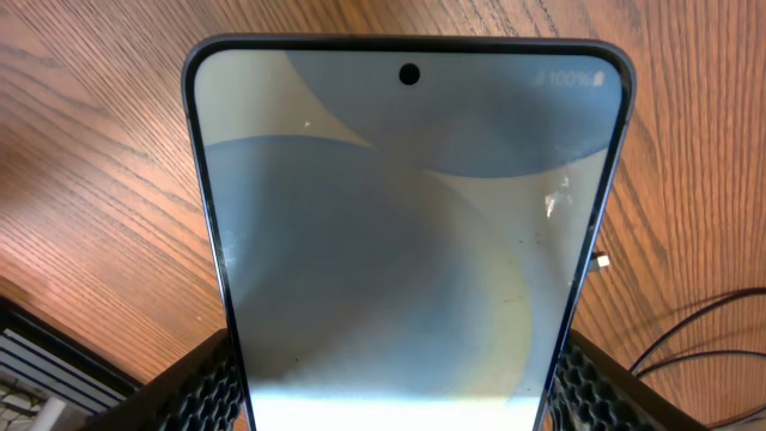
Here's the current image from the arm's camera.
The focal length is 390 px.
[request] The phone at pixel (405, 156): how do the jaws need to move on all three axes to get there, in cm? Use signs: + is right and up and forward.
[reply] (0.5, 5.1, -0.3)
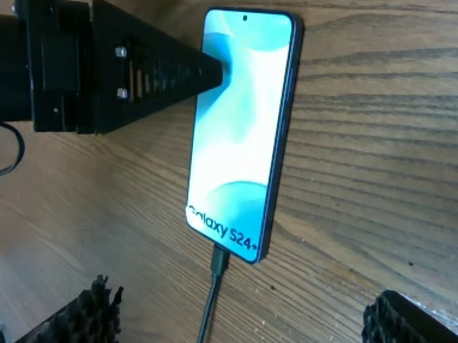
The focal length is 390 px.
[request] The phone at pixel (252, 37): how do the jaws need to move on all three axes to get there, in cm? Positive means right and up and forward.
[reply] (-0.2, 4.5, 16.8)
